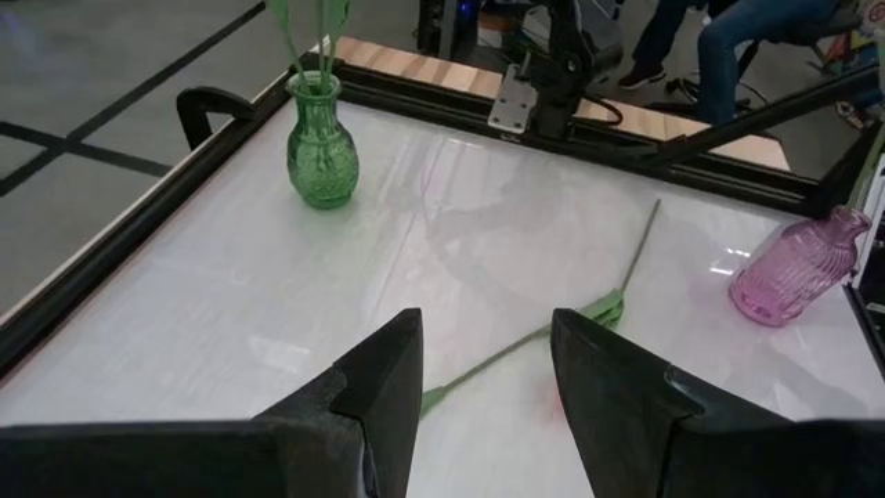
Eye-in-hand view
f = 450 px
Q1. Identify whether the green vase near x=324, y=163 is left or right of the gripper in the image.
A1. Left for the green vase near x=324, y=163.

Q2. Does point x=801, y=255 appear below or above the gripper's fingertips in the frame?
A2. In the frame, point x=801, y=255 is above the gripper's fingertips.

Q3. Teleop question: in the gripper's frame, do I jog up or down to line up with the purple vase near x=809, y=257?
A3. Go down.

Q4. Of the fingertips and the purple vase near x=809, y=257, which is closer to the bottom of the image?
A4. The fingertips are closer to the bottom edge than the purple vase near x=809, y=257.

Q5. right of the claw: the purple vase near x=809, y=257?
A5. Yep

